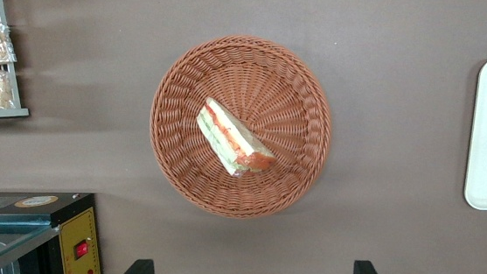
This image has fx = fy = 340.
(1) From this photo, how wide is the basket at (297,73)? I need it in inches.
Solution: roughly 11.5 inches
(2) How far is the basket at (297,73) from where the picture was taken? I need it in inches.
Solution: Roughly 21.1 inches.
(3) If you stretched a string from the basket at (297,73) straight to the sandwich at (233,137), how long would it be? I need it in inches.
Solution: It's about 5.7 inches.
